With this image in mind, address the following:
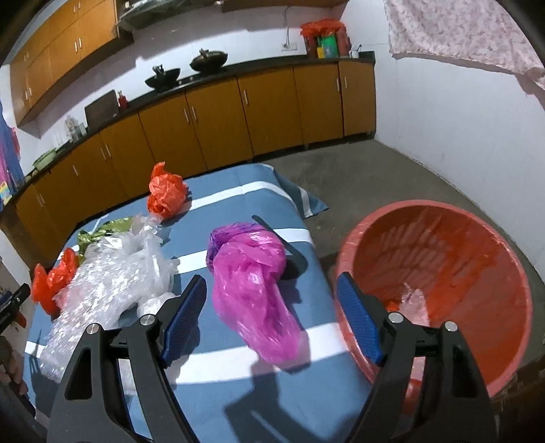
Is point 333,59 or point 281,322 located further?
point 333,59

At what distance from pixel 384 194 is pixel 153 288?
48.21 inches

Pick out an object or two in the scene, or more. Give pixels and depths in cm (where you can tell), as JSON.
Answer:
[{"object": "red tub", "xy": [511, 283]}, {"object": "blue cloth", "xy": [211, 395], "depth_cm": 11.9}, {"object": "pink bag", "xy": [252, 286], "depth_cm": 13.9}]

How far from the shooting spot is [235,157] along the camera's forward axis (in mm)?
1585

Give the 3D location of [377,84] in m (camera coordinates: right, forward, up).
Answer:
(0.920, 1.368, 1.190)

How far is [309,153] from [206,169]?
33.49 inches

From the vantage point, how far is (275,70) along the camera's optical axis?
122.7cm

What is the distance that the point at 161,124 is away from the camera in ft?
4.14

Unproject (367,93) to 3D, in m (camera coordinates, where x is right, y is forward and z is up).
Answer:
(0.828, 1.441, 1.116)

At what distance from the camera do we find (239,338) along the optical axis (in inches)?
6.22

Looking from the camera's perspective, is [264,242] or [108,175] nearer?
[264,242]

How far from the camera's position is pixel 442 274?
10.65 inches

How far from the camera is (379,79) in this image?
4.324 feet

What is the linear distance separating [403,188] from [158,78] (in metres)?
1.91

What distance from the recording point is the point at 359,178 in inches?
49.67

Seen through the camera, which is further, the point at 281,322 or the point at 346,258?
the point at 346,258

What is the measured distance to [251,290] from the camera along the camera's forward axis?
13.8 centimetres

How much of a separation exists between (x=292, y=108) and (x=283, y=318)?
5.272 ft
